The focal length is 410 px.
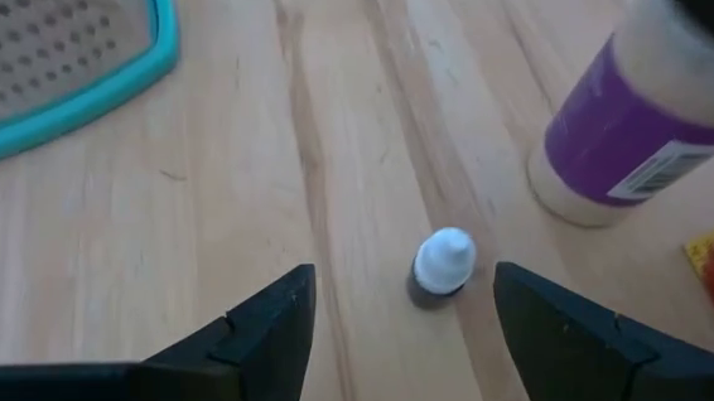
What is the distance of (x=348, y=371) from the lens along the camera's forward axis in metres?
0.141

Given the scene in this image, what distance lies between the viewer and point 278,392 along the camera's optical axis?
0.076 m

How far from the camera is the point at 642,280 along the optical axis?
0.153m

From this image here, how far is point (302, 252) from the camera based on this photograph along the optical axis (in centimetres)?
16.0

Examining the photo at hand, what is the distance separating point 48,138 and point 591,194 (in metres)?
0.225

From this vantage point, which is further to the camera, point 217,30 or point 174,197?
point 217,30

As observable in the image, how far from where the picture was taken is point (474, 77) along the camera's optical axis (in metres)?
0.196

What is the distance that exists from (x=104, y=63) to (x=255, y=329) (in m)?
0.170

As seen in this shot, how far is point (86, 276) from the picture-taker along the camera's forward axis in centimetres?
15.7

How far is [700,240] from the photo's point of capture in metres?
0.149

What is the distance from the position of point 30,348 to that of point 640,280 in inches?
8.91

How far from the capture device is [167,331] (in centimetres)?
14.8

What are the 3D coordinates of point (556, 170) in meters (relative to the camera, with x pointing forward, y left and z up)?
(0.149, -0.074, 0.011)

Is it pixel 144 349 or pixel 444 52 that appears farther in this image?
pixel 444 52

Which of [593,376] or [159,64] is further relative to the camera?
[159,64]

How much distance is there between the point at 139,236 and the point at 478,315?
0.445 feet

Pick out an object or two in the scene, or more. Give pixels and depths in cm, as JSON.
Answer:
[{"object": "small capped bottle", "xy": [444, 264], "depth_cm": 11.6}]

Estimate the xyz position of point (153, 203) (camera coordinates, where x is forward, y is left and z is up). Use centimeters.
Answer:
(17.0, 8.4, -0.1)
